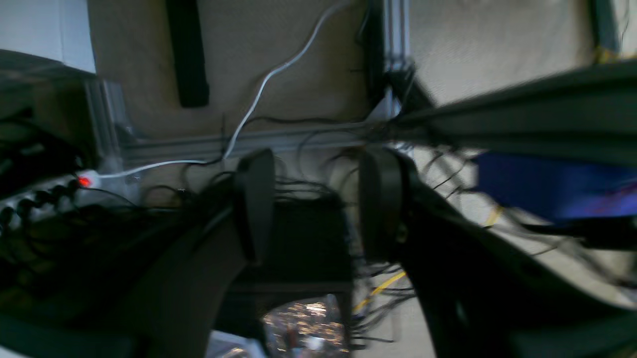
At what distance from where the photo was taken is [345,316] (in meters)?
0.368

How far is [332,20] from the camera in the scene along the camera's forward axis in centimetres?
38.0

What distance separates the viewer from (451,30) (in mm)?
393

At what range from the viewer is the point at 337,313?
0.367m

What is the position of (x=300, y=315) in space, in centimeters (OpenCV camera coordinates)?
(-3.2, 18.5, 37.1)

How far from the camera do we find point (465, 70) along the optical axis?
40.1cm

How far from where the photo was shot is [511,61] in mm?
394

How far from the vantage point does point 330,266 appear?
1.243 feet

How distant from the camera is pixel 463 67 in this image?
0.400 meters

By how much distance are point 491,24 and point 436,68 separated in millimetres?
96

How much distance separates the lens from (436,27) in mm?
393

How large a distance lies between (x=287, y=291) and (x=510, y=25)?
1.612ft

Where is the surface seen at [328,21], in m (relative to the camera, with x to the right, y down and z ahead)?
(0.007, -0.227, 0.380)

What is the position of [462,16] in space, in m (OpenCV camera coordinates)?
(0.201, -0.240, 0.388)
